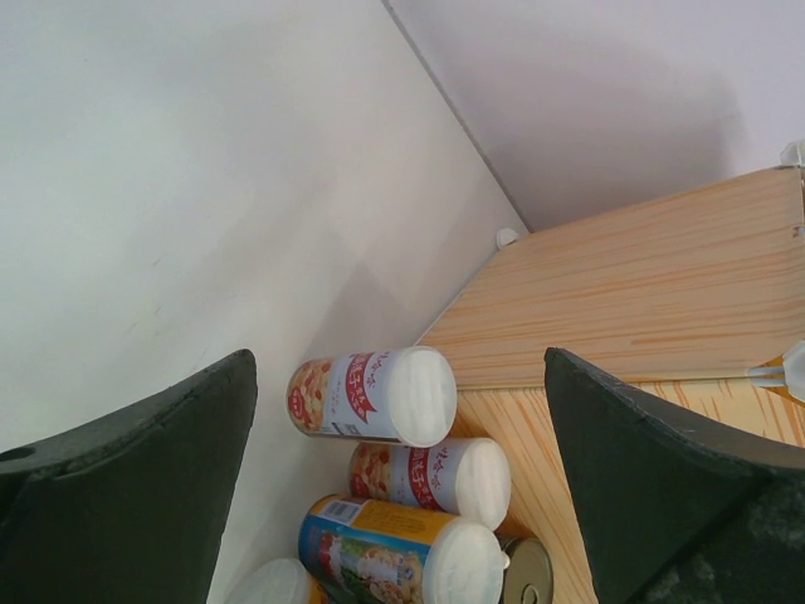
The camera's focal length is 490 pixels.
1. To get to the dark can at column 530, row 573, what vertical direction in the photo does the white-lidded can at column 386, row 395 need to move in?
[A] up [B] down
B
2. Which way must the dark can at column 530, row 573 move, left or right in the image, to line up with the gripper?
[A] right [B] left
B
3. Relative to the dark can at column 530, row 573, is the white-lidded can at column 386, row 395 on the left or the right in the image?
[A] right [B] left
B
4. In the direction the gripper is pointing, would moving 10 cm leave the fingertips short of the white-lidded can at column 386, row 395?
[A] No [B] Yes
A
